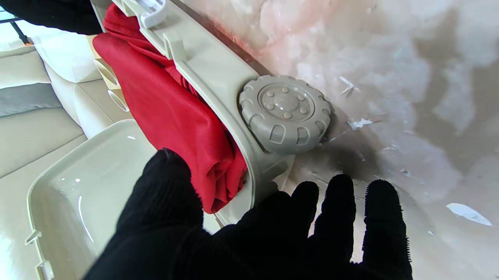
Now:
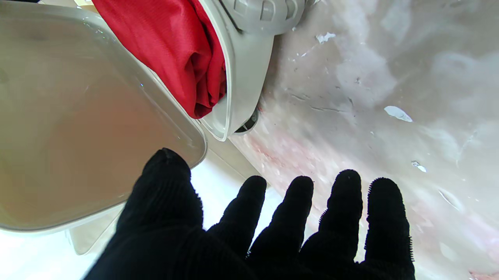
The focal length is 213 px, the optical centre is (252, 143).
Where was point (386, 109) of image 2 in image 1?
[449, 206]
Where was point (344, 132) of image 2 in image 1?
hidden
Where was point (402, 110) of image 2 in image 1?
[474, 210]
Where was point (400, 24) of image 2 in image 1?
[459, 113]
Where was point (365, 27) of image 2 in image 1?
[411, 115]
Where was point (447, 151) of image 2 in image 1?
out of view
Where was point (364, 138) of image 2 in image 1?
[420, 239]
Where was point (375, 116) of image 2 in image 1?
[432, 212]
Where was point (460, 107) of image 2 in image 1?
out of view
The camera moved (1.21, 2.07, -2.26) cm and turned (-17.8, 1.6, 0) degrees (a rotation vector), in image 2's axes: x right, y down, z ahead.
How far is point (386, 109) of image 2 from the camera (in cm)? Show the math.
Match in image 1: (449, 206)
Lens distortion: small
Corrected for the turn = (449, 206) rotated by (17.8, -1.6, 0) degrees = (431, 137)
Parallax in x = 431 - 386 = 45 px
Pixels from centre = 431 - 252 = 179 px
Depth = (focal length × move right - pixels from centre × move ahead) / parallax = (213 × 1.21 - 179 × (-2.26)) / 45 = (257.73 - (-404.54)) / 45 = 662.27 / 45 = 14.7 cm
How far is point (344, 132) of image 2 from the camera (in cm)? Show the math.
Match in image 1: hidden, so can't triangulate
Depth by eye ≈ 18.4 cm
